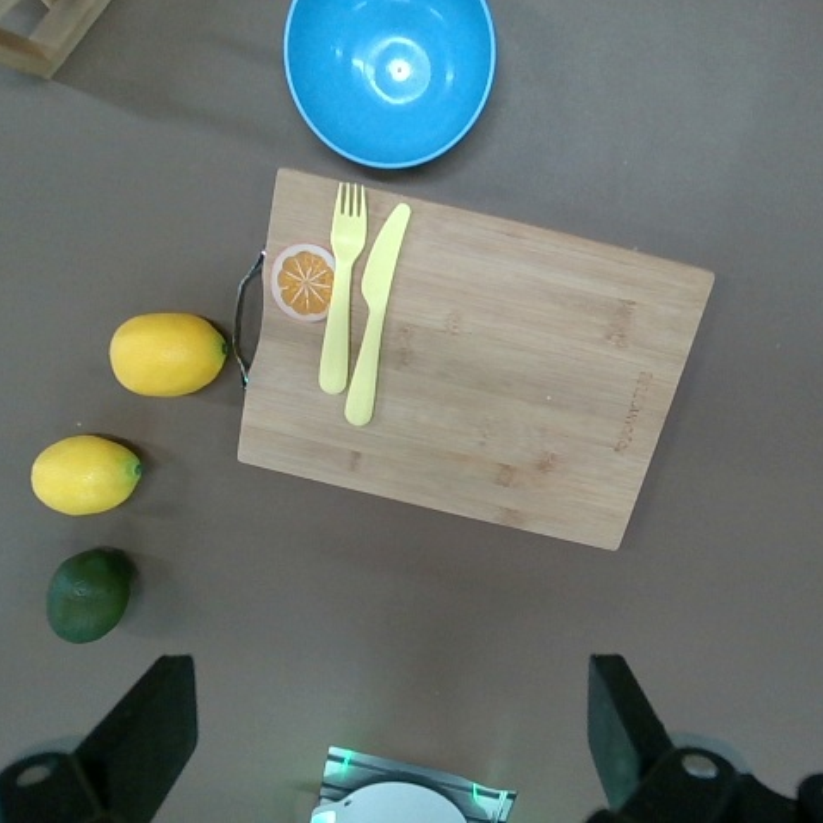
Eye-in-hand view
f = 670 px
Operator: With x counting up from the image's left edge, would assigning the orange near (302, 272)'s x to the dark green fruit near (92, 582) by mistake give an x that is too large or too small?
Robot: too large
Operator: In which direction, right or left, would the wooden cutting board near (536, 350) travel across the frame if it were brought toward the middle?
Robot: left
Operator: Sorting the dark green fruit near (92, 582) and the orange near (302, 272) by pixel x in ascending order, which comes first, the dark green fruit near (92, 582) or the orange near (302, 272)?
Robot: the dark green fruit
Operator: Going by the picture, should the wooden cutting board near (536, 350) be shifted right or left to make it less off-centre?
Robot: left
